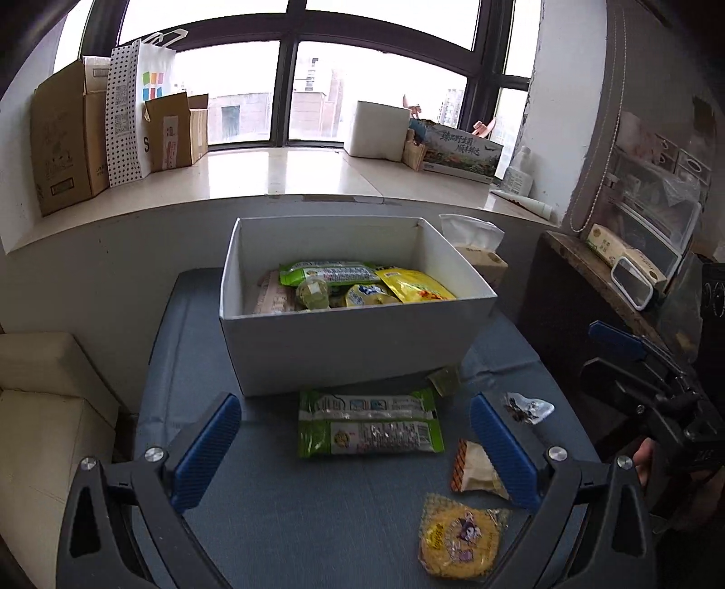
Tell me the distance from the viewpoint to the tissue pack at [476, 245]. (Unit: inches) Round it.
18
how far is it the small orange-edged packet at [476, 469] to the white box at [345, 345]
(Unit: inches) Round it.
7
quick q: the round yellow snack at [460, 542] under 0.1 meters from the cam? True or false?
False
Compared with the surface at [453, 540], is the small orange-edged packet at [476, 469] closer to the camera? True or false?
False
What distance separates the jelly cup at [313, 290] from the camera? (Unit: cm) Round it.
35
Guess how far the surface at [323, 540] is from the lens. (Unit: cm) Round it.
19
